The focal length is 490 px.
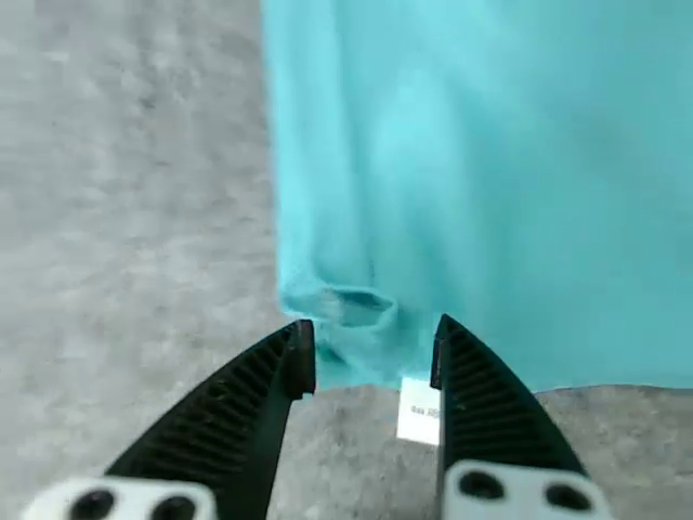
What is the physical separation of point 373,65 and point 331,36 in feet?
0.044

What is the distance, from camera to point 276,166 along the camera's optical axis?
14.5 cm

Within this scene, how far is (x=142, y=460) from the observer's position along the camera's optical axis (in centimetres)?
8.3

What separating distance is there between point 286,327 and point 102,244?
0.233ft

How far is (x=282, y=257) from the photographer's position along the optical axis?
15.1 cm

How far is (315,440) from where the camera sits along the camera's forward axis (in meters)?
0.171

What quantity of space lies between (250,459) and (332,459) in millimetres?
97

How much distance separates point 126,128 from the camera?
143mm

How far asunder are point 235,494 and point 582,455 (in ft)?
0.464

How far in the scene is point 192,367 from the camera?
0.165 metres

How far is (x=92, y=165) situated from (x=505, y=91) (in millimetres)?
120

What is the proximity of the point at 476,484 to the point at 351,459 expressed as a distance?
0.105m

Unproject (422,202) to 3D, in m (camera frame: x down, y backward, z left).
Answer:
(-0.015, -0.140, -0.025)

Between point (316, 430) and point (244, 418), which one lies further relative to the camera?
point (316, 430)

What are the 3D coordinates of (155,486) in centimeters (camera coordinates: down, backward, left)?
(3.5, -7.4, 2.7)

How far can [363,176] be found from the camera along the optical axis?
14.0cm

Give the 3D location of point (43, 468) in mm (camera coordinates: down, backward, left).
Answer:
(77, -178, 105)

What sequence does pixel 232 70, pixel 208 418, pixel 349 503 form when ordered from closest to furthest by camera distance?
pixel 208 418
pixel 232 70
pixel 349 503

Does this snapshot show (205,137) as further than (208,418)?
Yes

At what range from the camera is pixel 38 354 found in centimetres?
16.5

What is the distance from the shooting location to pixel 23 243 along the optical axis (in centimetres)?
15.4

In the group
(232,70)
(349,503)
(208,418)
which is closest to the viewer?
(208,418)

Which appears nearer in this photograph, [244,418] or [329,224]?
[244,418]
